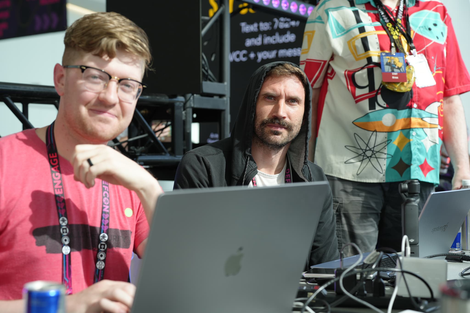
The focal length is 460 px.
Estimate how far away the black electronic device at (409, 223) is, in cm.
144.4
